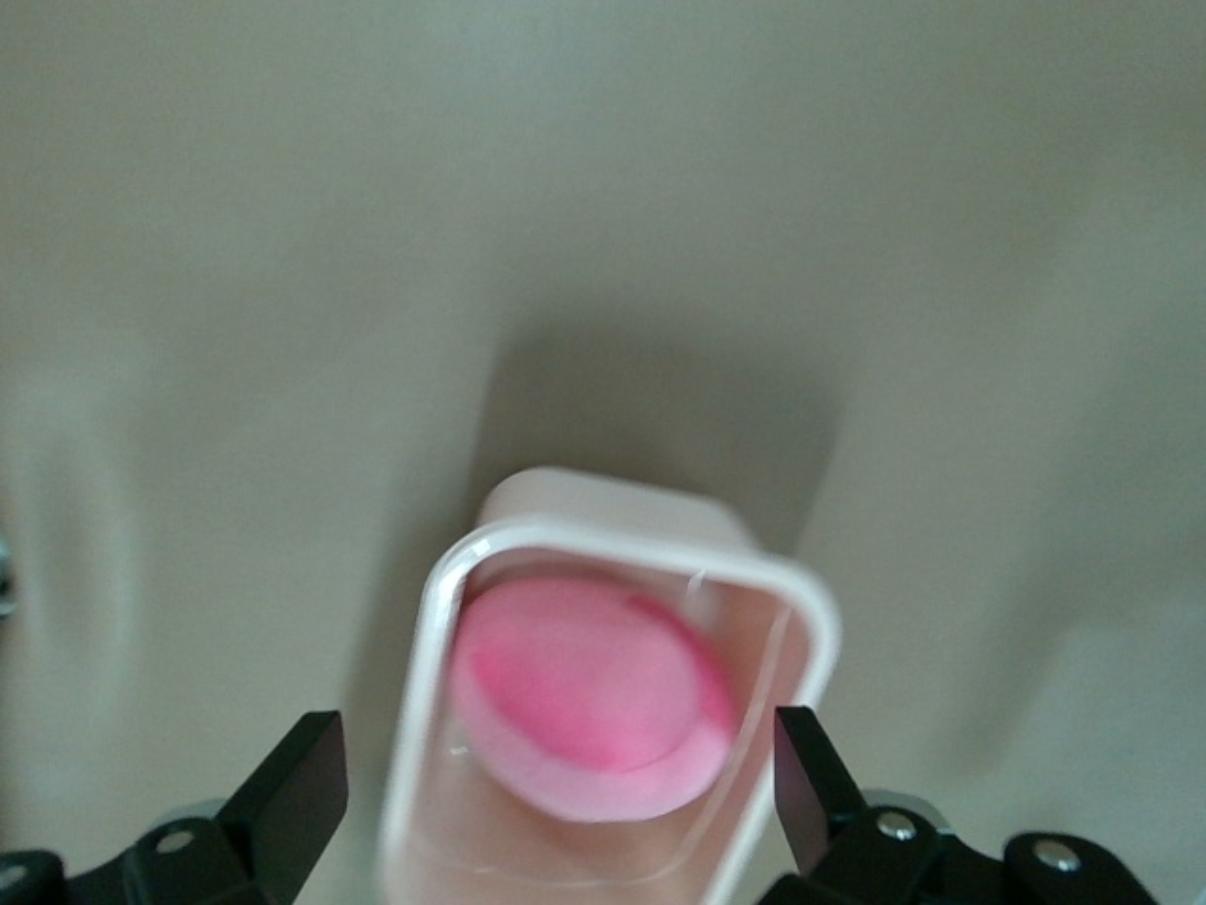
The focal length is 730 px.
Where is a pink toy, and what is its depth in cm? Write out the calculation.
Location: (592, 706)
Endpoints: (453, 699), (730, 699)
Size in the image = 730 − 453 = 277 px
True size ≈ 16.7 cm
Distance = focal length × true size / size in the image = 730 × 16.7 / 277 = 44.0 cm
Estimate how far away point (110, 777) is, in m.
0.585
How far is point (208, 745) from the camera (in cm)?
58.2
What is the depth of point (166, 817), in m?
0.607
